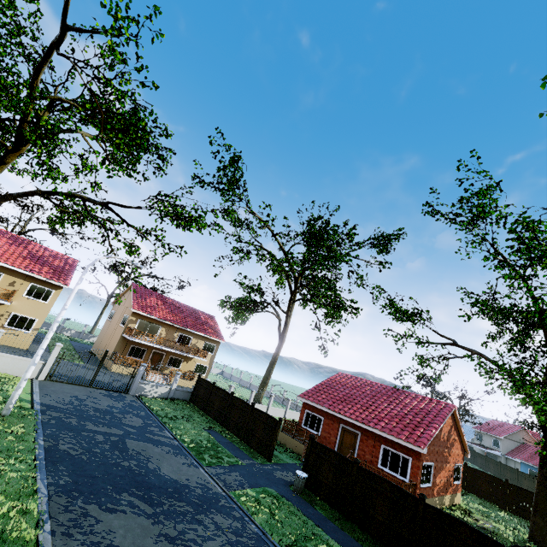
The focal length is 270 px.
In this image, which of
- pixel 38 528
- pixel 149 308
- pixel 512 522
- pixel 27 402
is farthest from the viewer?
pixel 149 308

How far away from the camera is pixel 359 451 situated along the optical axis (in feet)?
65.0

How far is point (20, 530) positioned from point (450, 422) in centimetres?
2518

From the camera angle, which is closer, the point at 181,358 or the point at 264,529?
the point at 264,529

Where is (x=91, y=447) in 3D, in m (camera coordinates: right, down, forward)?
(-8.15, 7.80, 12.27)

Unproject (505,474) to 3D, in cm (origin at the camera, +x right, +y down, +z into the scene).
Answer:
(3736, 3240, 4403)

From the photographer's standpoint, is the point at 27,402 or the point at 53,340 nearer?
the point at 27,402

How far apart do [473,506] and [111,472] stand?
28.3 meters

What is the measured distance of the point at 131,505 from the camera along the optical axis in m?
9.35

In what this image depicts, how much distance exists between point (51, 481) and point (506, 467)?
204 feet

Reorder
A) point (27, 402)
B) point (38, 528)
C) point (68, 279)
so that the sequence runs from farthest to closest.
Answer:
point (68, 279), point (27, 402), point (38, 528)

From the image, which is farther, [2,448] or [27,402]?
[27,402]

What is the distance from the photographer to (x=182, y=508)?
1013cm

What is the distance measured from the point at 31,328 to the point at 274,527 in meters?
28.4

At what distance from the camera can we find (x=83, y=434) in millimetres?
13180

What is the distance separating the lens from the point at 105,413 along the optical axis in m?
16.8

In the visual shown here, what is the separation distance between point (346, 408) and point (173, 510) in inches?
603

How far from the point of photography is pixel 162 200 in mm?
15180

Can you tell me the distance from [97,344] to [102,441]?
2785 centimetres

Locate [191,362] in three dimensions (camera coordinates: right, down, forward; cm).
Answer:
(-1101, 1205, 3691)

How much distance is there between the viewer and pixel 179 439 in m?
16.6

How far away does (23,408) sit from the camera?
13508mm

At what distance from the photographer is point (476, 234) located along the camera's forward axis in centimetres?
1836
